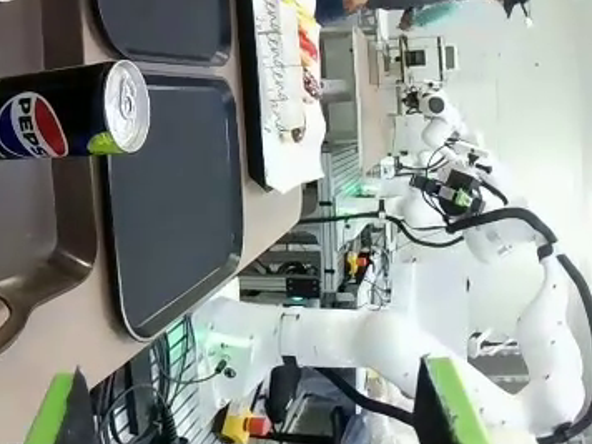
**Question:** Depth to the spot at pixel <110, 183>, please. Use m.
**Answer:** 0.508 meters

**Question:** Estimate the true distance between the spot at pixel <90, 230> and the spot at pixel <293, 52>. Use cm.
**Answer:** 59.3 centimeters

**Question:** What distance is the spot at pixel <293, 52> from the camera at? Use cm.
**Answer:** 94.5 centimeters

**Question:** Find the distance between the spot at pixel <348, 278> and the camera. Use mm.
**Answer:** 2885 millimeters

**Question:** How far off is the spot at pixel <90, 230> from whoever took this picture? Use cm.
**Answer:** 44.7 centimeters

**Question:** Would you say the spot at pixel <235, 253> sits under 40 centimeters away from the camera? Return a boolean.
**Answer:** False

